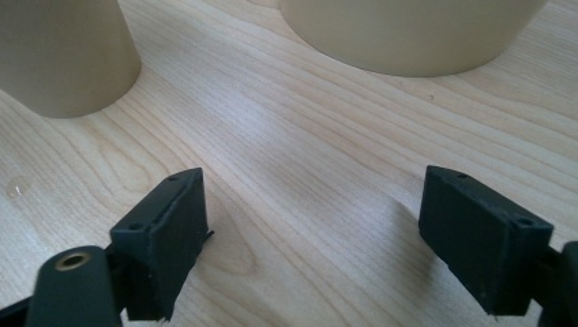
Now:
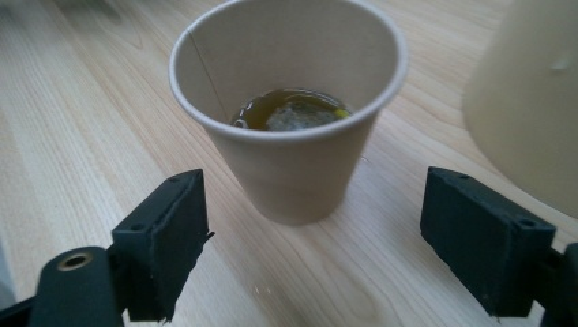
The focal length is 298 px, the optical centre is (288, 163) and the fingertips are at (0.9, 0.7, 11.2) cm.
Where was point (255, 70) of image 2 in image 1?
out of view
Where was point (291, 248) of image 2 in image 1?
[63, 139]
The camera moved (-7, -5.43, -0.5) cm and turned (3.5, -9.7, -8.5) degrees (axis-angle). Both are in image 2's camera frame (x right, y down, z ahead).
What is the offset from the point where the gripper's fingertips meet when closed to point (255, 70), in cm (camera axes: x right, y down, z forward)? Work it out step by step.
In image 1: out of view, so can't triangulate
Depth ≈ 13.1 cm
Right of the camera = (x − centre x) × depth ÷ focal length = (255 − 288) × 13.1 ÷ 298 = -1.5 cm
Down from the camera = (y − centre y) × depth ÷ focal length = (70 − 163) × 13.1 ÷ 298 = -4.1 cm
Offset = (right, down, depth) − fingertips = (-1.5, -4.1, 13.1) − (0.9, 0.7, 11.2) = (-2.4, -4.8, 1.9) cm
Is that point where the fingertips would close? no
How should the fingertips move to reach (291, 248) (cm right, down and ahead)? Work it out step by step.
In image 1: (63, 139)
Lens distortion: small
With the camera's turn undone = (63, 139) rotated by (-3.5, 9.7, 8.5) degrees = (139, 133)
Parallax in x = 139 − 291 = -152 px
Pixels from centre = 139 − 288 = -149 px
Depth = (focal length × move right − pixels from centre × move ahead) ÷ parallax = (298 × (-7) − (-149) × (-0.5)) ÷ (-152) = (-2086 − 74.5) ÷ (-152) = -2160.5 ÷ (-152) = 14.2 cm
Right of the camera = (x − centre x) × depth ÷ focal length = (291 − 288) × 14.2 ÷ 298 = 0.1 cm
Down from the camera = (y − centre y) × depth ÷ focal length = (248 − 163) × 14.2 ÷ 298 = 4.1 cm
Offset = (right, down, depth) − fingertips = (0.1, 4.1, 14.2) − (0.9, 0.7, 11.2) = (-0.8, 3.4, 3.0) cm
Is that point where the fingertips would close? no
